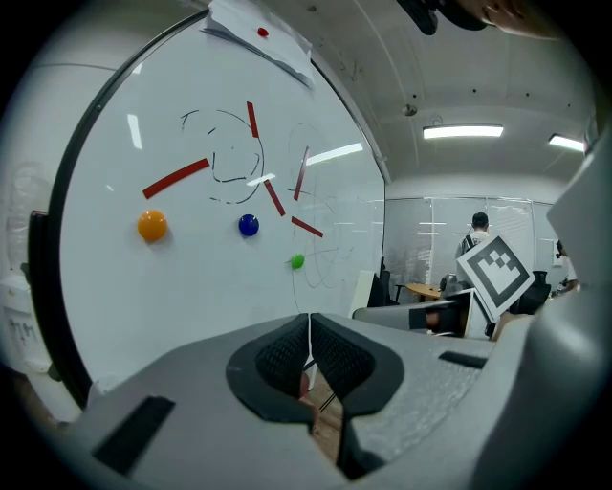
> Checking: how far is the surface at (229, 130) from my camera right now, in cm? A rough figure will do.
about 15 cm
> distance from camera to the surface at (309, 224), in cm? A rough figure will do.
about 30 cm
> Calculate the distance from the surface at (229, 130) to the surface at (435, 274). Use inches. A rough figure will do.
about 129 in
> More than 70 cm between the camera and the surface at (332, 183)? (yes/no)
no
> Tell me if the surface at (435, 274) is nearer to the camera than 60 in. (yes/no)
no
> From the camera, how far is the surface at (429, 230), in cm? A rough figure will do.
about 227 cm
